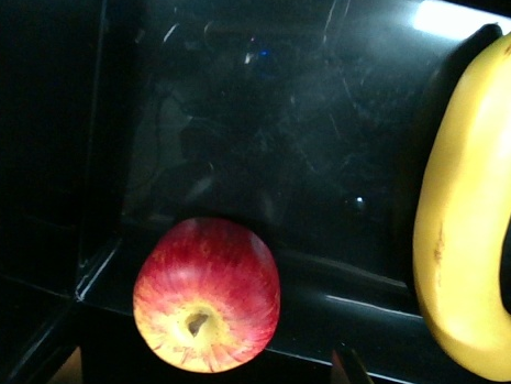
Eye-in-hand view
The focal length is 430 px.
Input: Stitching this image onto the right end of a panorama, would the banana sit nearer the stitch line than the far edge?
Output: no
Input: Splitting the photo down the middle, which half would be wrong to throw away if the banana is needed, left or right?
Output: right
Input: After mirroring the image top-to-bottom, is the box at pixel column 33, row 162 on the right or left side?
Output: left
